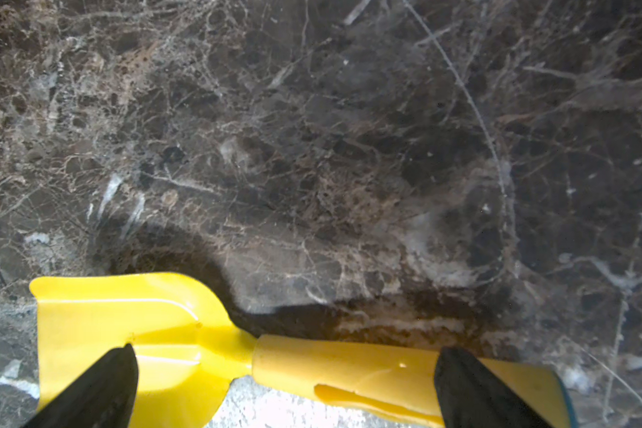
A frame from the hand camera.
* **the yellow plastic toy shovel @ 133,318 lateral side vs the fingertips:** left
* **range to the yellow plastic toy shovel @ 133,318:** 145 mm
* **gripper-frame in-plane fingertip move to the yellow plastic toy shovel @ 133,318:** 67 mm to the left, then 30 mm down
